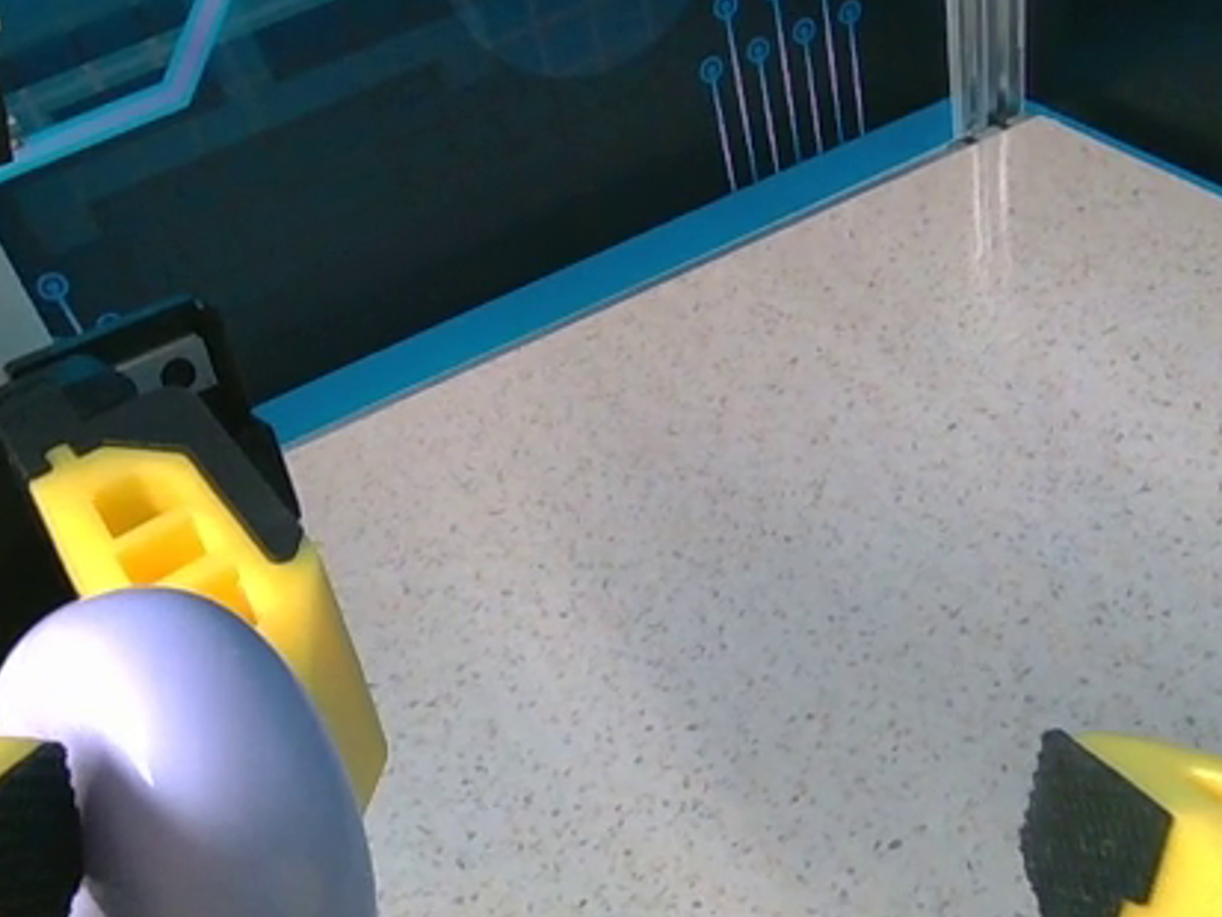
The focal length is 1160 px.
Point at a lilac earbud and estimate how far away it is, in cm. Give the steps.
Pixel: (223, 915)
Edges: (84, 883), (346, 780)
Span in the image = sqrt((346 - 84)^2 + (883 - 780)^2) = 282 px
Real span ≈ 2.3 cm
Distance from the camera = focal length * real span / span in the image = 1160 * 2.3 / 282 = 9.5 cm
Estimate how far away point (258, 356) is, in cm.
77.8
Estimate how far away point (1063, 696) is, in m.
0.464
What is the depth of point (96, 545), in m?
0.142
